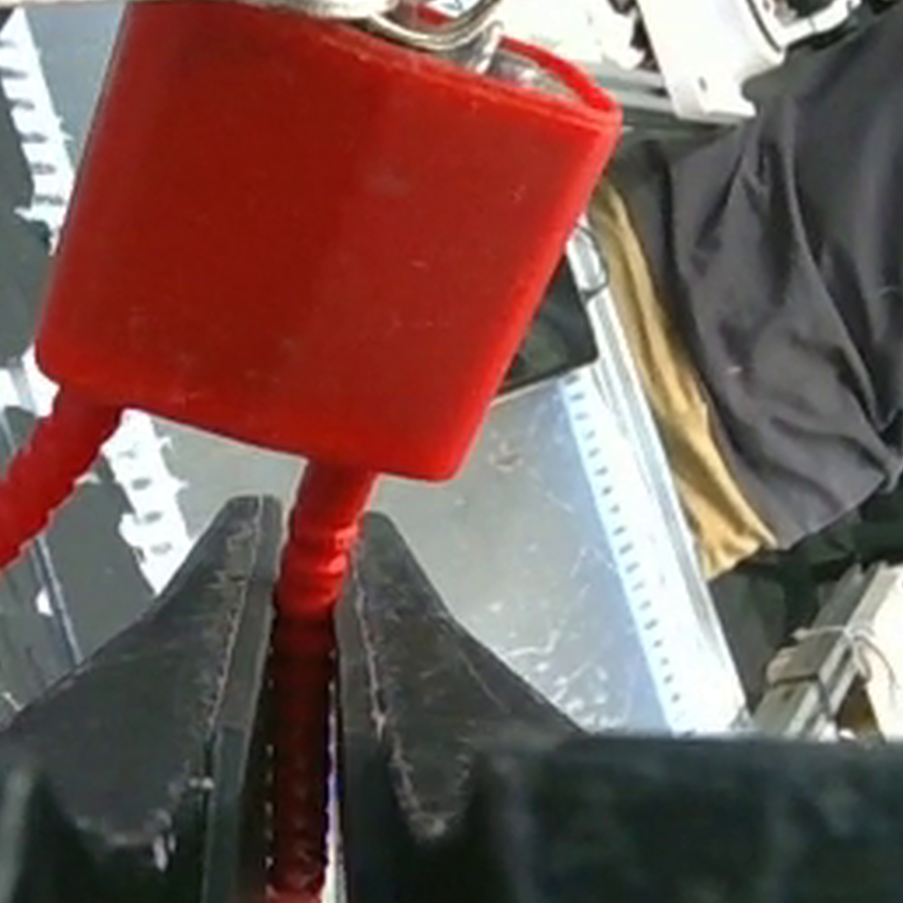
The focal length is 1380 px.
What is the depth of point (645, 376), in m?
1.055
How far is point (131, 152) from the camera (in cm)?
9.3
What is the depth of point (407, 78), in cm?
9.1
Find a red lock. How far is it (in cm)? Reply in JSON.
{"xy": [320, 225], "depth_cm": 9.5}
